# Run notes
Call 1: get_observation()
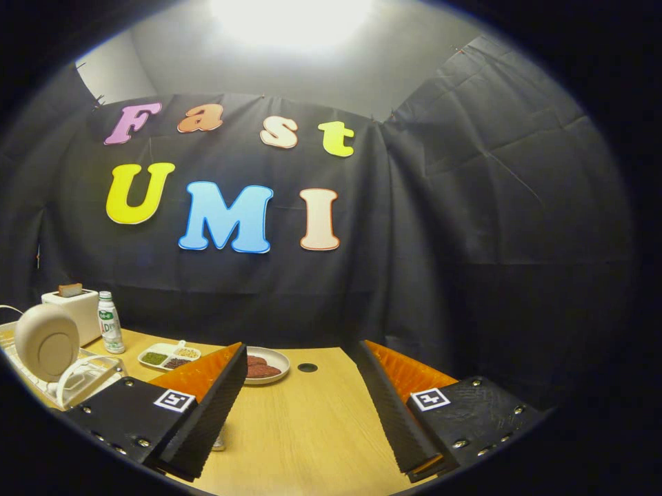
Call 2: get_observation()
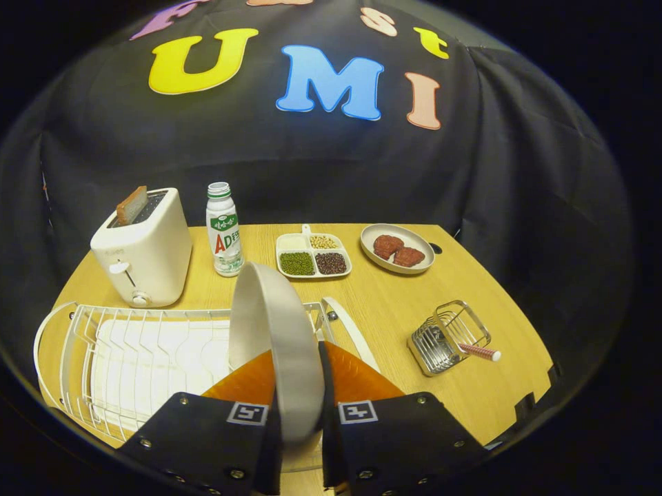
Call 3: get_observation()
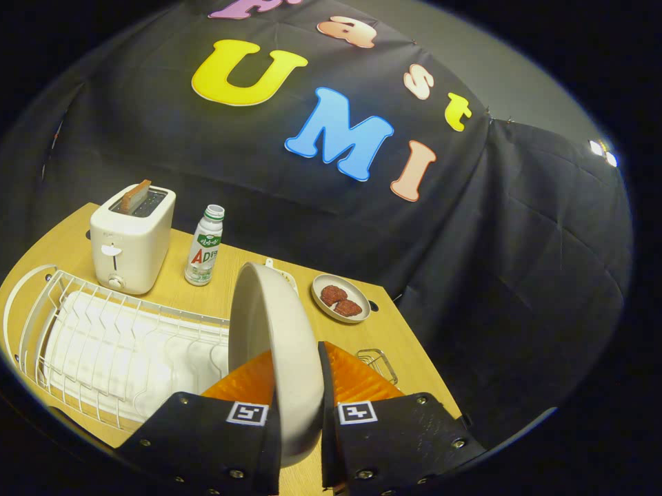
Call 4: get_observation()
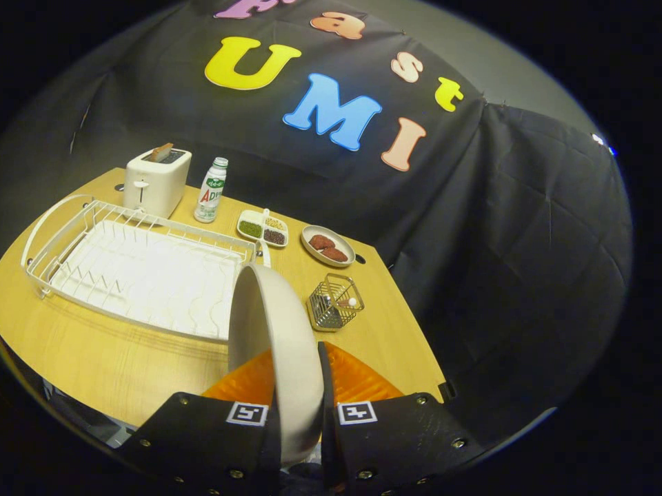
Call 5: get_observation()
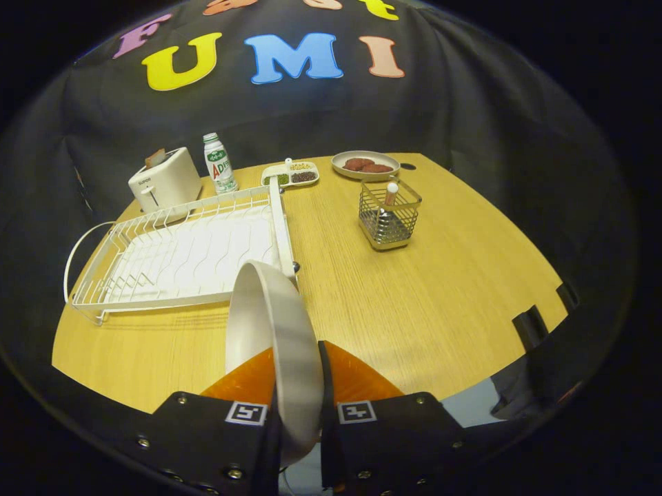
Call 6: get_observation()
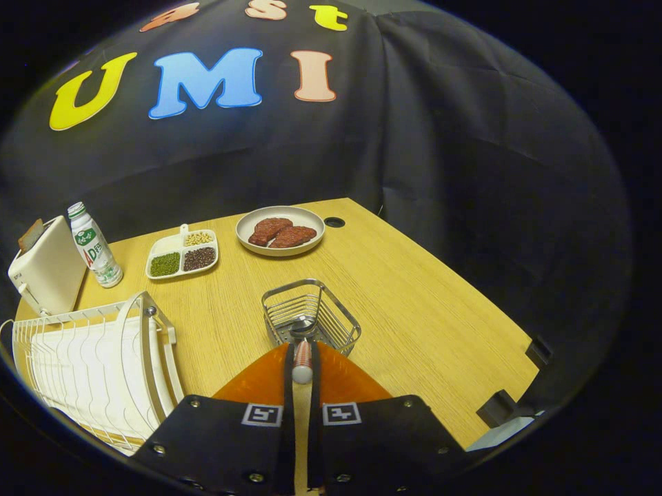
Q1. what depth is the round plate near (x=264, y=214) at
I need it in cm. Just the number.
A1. 52.7

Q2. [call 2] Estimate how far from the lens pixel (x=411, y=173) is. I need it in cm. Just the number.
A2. 80.9

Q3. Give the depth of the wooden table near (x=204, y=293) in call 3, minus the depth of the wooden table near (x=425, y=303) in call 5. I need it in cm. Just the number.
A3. 13.9

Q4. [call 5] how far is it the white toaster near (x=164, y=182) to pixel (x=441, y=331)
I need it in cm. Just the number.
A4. 57.7

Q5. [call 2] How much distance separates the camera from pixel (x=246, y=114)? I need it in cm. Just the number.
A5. 50.5

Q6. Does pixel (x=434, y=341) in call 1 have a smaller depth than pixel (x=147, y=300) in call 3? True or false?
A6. False

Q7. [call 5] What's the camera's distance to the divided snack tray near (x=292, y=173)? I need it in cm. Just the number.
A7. 58.7

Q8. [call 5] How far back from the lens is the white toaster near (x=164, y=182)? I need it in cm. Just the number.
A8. 37.1

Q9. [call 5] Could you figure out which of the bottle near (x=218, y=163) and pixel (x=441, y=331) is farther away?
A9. bottle near (x=218, y=163)

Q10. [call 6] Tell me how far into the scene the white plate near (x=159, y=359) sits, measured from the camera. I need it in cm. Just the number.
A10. 18.0

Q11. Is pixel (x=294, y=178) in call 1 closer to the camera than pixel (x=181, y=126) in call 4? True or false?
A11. False

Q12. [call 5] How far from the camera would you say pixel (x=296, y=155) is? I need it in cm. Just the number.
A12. 83.4

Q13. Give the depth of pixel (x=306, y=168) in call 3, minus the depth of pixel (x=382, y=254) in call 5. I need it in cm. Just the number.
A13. 37.9

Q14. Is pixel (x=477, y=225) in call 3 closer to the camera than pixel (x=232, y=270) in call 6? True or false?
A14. False

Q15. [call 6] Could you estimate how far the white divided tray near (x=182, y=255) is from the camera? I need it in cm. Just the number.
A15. 36.9

